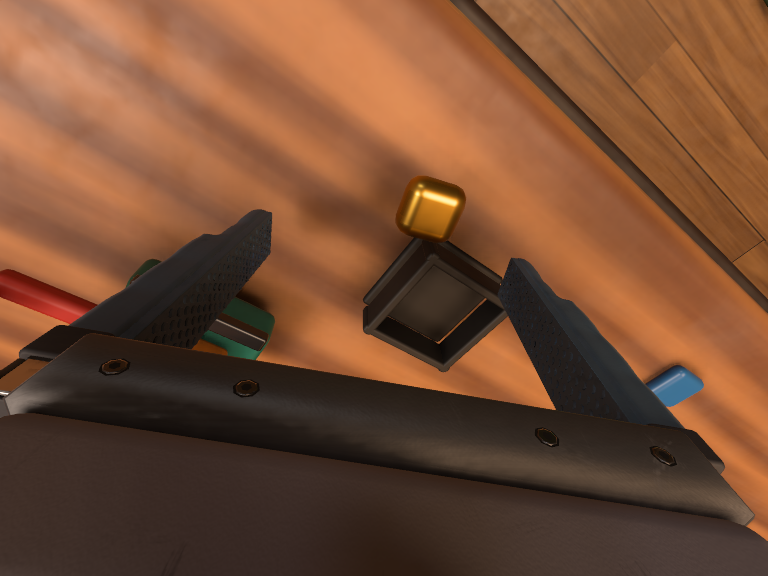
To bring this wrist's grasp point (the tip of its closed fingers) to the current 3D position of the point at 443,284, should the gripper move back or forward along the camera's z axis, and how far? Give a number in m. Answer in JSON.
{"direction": "forward", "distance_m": 0.047}

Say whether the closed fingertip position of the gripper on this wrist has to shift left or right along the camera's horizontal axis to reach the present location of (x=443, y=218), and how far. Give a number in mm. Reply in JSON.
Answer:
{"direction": "right", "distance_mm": 24}

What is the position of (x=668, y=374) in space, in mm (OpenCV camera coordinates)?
(239, 73, 319)

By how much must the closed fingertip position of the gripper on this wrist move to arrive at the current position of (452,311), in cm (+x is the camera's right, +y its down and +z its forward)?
(4.5, 3.5, 6.1)

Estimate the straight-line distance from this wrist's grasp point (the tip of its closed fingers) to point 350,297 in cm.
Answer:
7.1

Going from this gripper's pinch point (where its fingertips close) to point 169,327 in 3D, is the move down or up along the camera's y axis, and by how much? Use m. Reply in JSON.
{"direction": "down", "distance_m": 0.029}

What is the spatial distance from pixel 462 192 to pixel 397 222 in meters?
0.033

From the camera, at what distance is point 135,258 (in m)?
0.245

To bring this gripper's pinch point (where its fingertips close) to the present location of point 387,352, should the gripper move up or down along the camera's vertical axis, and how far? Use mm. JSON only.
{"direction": "down", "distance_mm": 69}

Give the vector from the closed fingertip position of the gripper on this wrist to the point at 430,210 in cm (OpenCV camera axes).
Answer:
(1.8, -1.7, -3.4)

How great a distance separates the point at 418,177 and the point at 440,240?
0.105 ft

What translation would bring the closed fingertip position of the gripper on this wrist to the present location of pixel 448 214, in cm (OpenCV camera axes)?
(2.7, -1.6, -3.3)

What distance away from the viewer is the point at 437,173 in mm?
220

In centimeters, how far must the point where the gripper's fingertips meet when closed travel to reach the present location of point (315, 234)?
5.9

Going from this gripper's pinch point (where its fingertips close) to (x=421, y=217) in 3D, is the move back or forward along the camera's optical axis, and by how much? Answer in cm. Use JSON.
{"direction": "back", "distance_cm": 3.3}

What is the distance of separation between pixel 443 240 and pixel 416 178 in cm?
3.3

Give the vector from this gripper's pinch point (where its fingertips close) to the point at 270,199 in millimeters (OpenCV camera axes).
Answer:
(-71, -35, 18)

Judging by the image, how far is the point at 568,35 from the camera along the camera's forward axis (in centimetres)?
92.8

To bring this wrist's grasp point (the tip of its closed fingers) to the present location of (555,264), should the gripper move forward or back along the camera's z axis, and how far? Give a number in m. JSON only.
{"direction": "forward", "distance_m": 0.052}

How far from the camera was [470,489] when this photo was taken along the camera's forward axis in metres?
0.060
